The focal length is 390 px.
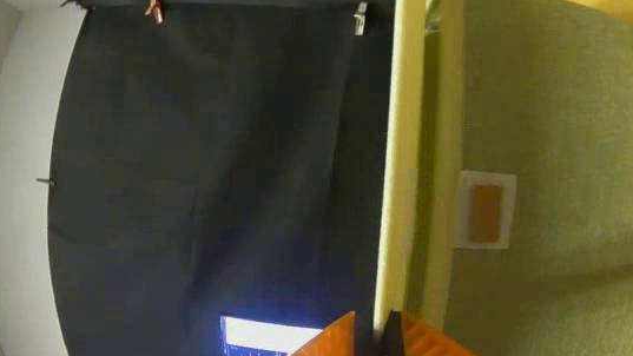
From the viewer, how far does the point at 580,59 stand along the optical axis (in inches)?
6.41

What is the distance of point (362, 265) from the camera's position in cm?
107.6

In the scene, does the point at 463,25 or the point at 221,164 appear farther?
the point at 221,164

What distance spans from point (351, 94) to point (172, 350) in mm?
1163

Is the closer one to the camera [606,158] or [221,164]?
[606,158]

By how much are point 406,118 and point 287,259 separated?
3.429ft

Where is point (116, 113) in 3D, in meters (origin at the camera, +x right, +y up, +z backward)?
(-0.759, 0.256, -1.293)

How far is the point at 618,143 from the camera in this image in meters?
0.161

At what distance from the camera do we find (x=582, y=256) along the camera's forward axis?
0.164 metres

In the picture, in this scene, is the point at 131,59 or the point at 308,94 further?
the point at 131,59

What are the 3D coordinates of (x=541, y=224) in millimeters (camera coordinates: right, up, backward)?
(109, -28, -166)

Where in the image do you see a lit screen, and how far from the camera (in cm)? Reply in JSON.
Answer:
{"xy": [257, 353], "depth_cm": 93.2}

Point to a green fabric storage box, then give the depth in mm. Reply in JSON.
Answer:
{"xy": [569, 188], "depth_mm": 164}

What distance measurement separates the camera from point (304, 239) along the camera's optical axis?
3.669 ft

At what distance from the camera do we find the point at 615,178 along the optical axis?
0.162m

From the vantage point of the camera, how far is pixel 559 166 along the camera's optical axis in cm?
16.5

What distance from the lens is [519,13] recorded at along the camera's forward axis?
0.165m

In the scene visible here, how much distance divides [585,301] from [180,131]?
1240mm

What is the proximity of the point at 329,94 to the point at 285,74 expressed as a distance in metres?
0.161

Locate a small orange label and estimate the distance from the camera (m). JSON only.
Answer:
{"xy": [487, 211], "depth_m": 0.168}
